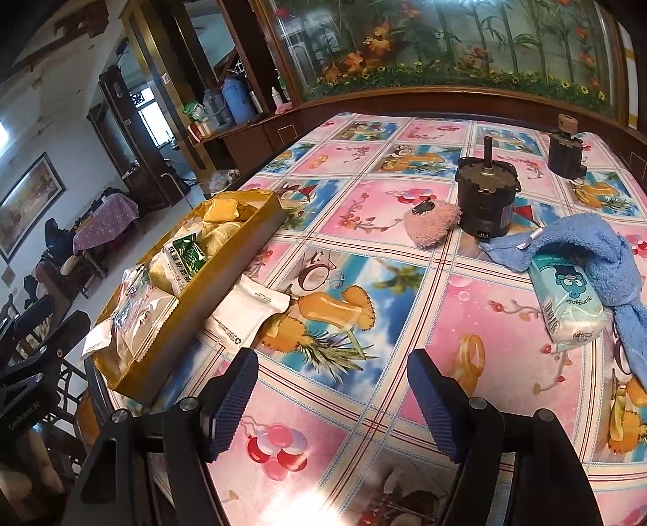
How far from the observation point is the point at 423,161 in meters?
0.358

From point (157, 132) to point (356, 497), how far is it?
5.421m

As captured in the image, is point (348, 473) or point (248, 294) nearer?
point (348, 473)

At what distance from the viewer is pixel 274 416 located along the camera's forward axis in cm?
16.0

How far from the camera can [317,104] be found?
4.236 ft

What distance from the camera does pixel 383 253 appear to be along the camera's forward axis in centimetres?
24.4

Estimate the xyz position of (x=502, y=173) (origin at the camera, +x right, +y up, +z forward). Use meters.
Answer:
(0.167, 0.089, 0.192)

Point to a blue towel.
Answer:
(594, 246)

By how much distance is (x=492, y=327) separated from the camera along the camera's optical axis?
15.6cm

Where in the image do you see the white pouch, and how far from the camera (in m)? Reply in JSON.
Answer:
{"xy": [244, 313], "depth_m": 0.227}

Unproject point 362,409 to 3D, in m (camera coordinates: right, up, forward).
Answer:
(0.025, -0.094, 0.148)

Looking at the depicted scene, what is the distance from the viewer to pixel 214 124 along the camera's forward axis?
64.33 inches

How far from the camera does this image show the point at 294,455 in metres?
0.135

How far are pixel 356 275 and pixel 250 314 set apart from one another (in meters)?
0.103

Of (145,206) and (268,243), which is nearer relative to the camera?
(268,243)

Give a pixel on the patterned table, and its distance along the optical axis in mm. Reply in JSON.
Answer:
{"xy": [366, 212], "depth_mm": 300}

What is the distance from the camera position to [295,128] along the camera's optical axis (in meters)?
1.458

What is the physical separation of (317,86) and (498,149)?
1.315m

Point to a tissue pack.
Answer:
[564,301]

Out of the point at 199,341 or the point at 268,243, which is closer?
the point at 199,341

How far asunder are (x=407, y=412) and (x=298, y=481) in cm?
8.4
